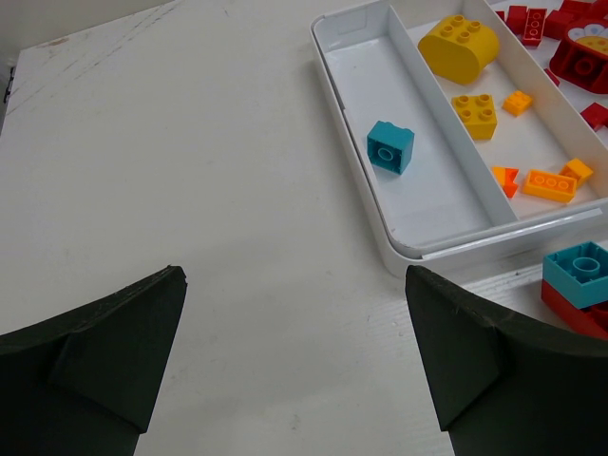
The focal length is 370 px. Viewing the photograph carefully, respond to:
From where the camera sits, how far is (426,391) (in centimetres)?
23.6

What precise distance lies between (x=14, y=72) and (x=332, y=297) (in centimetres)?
52.1

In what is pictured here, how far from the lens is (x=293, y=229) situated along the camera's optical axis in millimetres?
305

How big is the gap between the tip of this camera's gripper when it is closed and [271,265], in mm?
146

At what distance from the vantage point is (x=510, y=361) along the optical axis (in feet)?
0.240

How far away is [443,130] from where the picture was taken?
1.030 feet

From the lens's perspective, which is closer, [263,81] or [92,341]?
[92,341]

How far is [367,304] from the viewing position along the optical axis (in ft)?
0.878

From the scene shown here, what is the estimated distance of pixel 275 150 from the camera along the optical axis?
13.62 inches

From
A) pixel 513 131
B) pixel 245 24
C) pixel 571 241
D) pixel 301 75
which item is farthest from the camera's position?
pixel 245 24

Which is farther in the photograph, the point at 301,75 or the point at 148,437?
the point at 301,75

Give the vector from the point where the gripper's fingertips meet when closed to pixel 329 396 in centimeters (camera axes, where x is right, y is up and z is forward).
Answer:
(2.1, -9.1, 9.5)

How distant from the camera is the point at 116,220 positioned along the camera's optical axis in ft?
1.116

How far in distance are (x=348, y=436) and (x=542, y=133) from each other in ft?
0.906

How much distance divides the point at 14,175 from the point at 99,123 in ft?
0.337

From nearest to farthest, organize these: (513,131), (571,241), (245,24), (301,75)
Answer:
1. (571,241)
2. (513,131)
3. (301,75)
4. (245,24)

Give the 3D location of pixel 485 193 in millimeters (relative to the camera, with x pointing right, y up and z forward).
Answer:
(131, 29, 271)

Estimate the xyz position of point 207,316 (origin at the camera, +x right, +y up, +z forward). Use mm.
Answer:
(-76, -64, 283)

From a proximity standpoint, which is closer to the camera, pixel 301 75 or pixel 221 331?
pixel 221 331

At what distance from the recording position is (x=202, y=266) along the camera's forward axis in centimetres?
30.4

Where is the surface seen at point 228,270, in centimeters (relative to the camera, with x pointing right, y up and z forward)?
(-6.3, -3.0, 29.8)

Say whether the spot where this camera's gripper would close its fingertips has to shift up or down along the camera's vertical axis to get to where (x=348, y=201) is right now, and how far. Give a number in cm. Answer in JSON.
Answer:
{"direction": "up", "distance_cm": 4.2}

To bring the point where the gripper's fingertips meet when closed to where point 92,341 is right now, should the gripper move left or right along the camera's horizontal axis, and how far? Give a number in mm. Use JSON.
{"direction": "left", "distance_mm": 46}

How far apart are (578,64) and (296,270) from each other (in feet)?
0.950

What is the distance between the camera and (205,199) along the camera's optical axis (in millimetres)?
334

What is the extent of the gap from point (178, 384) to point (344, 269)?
146 millimetres

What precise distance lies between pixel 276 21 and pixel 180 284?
39.2cm
